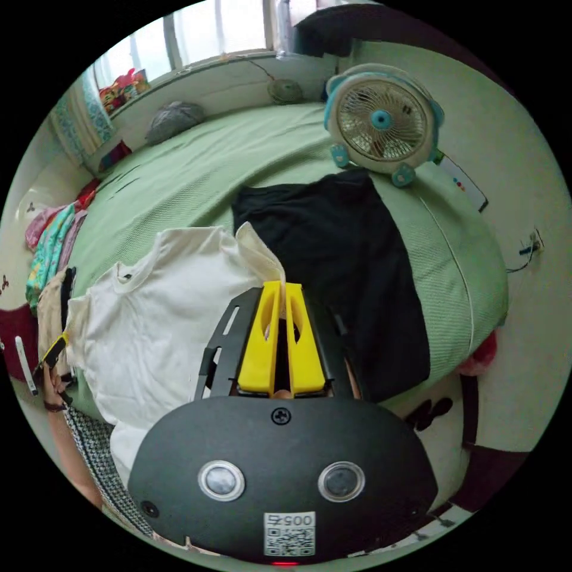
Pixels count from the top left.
Looking at point x=312, y=177 and point x=210, y=303, what sits nearer the lens is point x=210, y=303.
Depth-wise, of point x=140, y=323 and point x=223, y=385, the nearer is point x=223, y=385.
Of point x=364, y=158 and point x=151, y=194, the lower depth value goes to point x=364, y=158.
Point x=210, y=303 and point x=151, y=194 sit about 46 cm from each other.
The vector from point x=312, y=177 to point x=261, y=166 has a length of 11 cm.
From the viewpoint of this photo, point x=261, y=166 is 30 cm away.
In the real scene, point x=223, y=385 and point x=140, y=323 are separated by 30 cm, point to point.
